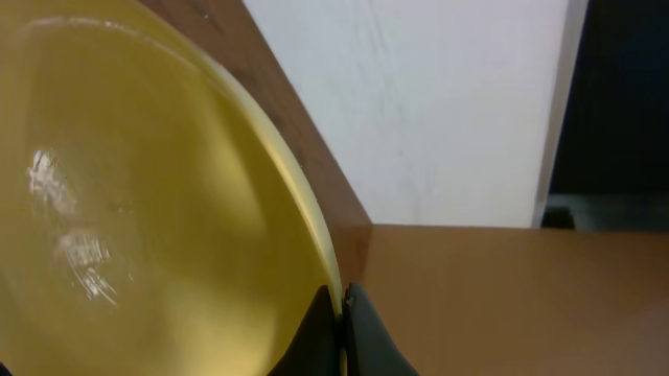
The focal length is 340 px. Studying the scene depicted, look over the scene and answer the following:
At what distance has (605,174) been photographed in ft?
1.746

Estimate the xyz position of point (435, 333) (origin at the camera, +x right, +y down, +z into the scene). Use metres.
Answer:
(0.204, 0.289, 0.662)

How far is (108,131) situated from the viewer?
0.101m

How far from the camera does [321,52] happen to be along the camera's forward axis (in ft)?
1.475

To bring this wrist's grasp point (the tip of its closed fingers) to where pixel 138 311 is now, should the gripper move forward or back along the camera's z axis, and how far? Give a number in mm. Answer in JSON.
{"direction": "forward", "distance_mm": 26}

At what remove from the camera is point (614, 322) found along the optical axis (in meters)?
0.567

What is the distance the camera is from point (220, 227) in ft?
0.344

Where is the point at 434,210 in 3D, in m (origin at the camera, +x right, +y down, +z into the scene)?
(0.223, 0.052, 0.735)

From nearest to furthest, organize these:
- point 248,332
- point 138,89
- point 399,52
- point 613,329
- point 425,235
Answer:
point 138,89 < point 248,332 < point 399,52 < point 613,329 < point 425,235

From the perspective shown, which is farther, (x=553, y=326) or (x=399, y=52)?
(x=553, y=326)

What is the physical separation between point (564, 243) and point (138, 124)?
77.7 cm

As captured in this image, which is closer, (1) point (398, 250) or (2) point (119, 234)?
(2) point (119, 234)

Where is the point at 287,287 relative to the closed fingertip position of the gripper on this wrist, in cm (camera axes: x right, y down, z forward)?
(-1.3, -0.3, 1.0)

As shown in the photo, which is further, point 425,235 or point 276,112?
point 425,235

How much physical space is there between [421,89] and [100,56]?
43.3cm

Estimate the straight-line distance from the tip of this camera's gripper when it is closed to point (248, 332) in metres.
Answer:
0.038

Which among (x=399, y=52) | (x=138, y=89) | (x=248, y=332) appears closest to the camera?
(x=138, y=89)

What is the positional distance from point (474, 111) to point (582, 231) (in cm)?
39.6

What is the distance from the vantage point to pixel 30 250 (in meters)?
0.118

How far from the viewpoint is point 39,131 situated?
0.336 ft

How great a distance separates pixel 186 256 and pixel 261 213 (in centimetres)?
3.4

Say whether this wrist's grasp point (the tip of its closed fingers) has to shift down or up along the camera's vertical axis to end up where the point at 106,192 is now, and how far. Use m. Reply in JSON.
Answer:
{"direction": "up", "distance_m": 0.033}

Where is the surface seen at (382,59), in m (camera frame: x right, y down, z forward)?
(0.066, -0.166, 0.440)

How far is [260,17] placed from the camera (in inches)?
16.54

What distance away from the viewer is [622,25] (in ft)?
1.145

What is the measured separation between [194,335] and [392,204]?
661 millimetres

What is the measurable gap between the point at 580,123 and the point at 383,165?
1.005 ft
